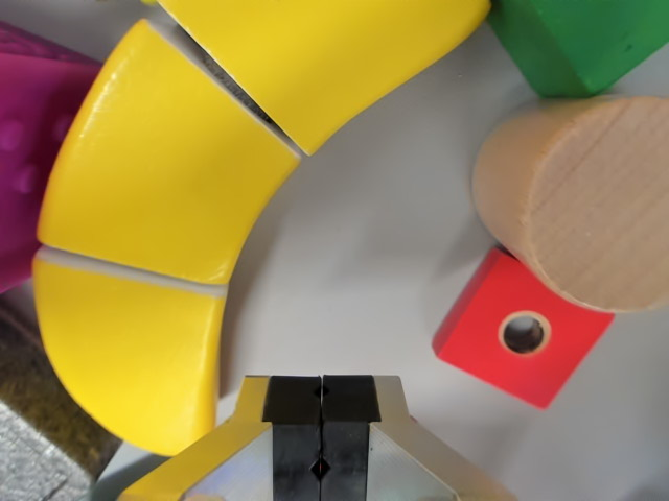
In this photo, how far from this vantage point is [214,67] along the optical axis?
0.353ft

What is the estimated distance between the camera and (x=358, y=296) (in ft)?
0.498

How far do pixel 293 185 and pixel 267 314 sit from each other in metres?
0.039

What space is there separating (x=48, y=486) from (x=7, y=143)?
0.091 meters

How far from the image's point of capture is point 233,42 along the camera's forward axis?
0.101 m

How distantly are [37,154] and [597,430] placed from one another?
0.169m

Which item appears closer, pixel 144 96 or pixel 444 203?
pixel 144 96

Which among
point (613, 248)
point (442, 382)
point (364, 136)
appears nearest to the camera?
point (613, 248)

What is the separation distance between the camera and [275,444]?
9.3cm

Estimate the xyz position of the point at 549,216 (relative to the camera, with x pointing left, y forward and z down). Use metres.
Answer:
(-0.039, 0.101, -0.007)

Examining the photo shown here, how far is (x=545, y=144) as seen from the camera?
0.328 feet

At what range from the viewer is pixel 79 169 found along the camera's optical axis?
0.106 m

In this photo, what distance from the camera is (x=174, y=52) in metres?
0.101

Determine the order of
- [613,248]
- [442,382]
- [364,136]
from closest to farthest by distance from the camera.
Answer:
[613,248], [364,136], [442,382]

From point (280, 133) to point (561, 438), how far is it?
4.98 inches

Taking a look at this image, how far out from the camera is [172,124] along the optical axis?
106 millimetres

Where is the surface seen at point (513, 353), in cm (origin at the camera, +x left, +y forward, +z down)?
(-4.7, 14.7, 2.8)

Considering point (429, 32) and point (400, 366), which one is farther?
point (400, 366)

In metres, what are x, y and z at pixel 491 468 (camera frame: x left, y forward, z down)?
(-0.047, 0.168, 0.068)

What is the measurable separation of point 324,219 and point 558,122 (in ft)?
0.214

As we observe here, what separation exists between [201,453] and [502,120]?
0.346ft

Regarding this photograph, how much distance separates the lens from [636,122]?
0.312ft

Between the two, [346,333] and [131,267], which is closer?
[131,267]
